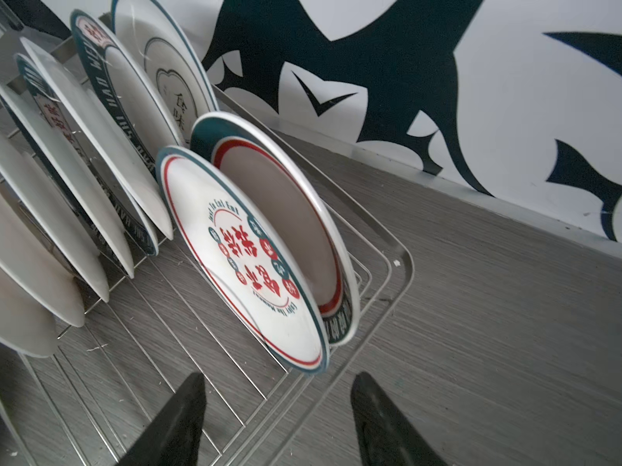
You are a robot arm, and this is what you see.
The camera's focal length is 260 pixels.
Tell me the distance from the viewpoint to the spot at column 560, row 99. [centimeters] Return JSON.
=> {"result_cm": 26.5}
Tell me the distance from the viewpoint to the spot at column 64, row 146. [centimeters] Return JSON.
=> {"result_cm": 16.7}
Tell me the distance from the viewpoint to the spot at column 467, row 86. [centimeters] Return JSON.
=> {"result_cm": 27.9}
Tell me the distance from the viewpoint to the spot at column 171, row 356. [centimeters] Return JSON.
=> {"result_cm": 27.3}
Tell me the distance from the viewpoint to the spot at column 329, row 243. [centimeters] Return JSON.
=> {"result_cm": 15.1}
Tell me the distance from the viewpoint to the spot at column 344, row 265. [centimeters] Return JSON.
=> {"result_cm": 14.4}
